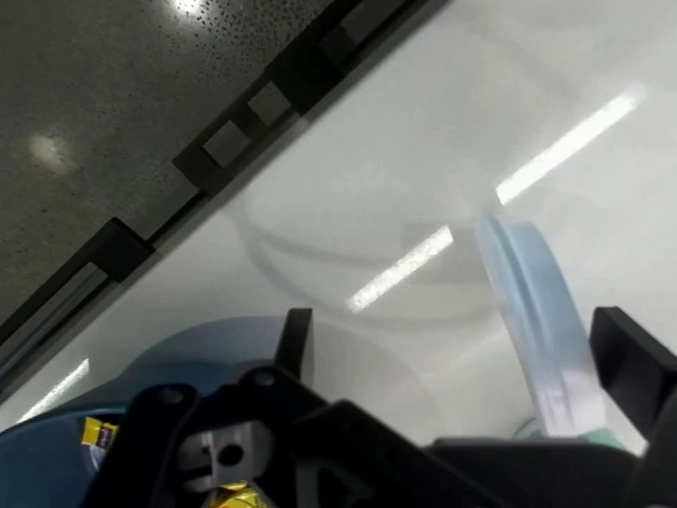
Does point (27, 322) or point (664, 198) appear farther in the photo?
point (27, 322)

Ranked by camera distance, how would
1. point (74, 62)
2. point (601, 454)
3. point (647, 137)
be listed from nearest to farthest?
point (601, 454)
point (647, 137)
point (74, 62)

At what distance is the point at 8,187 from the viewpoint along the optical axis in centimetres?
113.8

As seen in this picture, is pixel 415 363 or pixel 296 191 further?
pixel 415 363

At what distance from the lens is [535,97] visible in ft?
0.645

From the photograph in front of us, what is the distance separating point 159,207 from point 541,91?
107.8 cm

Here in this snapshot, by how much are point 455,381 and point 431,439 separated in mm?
41

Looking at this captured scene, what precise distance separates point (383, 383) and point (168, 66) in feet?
3.134

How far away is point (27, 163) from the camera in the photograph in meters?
1.115

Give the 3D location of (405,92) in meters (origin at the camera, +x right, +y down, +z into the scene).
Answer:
(0.026, -0.062, 0.197)

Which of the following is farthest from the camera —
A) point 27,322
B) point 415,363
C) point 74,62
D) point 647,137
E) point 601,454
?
point 74,62

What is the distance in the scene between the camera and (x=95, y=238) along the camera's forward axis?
352 mm

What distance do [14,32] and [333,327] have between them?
1.074 m

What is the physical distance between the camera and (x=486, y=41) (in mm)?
189

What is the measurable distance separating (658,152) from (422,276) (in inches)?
4.27

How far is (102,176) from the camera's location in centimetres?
112.9

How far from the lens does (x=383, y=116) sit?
0.660ft

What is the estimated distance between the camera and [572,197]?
215 mm

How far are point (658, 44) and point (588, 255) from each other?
8.7 cm

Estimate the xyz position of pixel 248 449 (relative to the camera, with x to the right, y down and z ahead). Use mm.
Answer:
(-20, 43, 115)

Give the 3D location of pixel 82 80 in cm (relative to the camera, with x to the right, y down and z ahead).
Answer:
(-50.3, -34.2, 104.2)

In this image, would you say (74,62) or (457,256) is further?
(74,62)

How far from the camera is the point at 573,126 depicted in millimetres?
201
